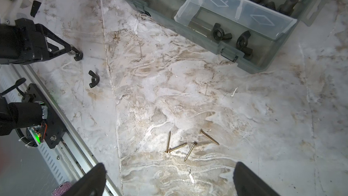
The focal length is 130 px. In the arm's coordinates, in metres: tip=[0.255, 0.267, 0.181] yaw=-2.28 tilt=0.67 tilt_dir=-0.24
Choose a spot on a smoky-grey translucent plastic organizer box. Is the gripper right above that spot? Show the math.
Smoky-grey translucent plastic organizer box: at (188, 36)
Going straight down, the gripper lands at: (198, 133)
Error right in the picture ≈ -0.009 m
Error up in the picture ≈ 0.165 m
Picture right, in the arm's axes = (cos(yaw), sin(yaw)) = (cos(-2.28), sin(-2.28)) = (-0.651, -0.759)
Picture up, in the arm's axes = (-sin(yaw), cos(yaw)) = (0.759, -0.651)
Move = error right × picture right + error up × picture up = -0.009 × (-0.651, -0.759) + 0.165 × (0.759, -0.651) = (0.131, -0.101) m
Goal = tip + move = (0.255, 0.267) + (0.131, -0.101) = (0.386, 0.166) m
Distance to move = √(0.131² + (-0.101)²) = 0.165 m
Lined up (within 0.02 m)? 0.165 ≥ 0.02, so no
